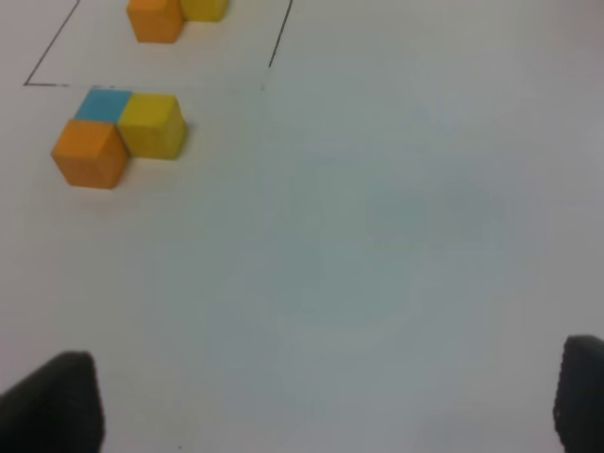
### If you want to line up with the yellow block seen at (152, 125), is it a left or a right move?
left

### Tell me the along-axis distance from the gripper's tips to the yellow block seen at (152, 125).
36.2 cm

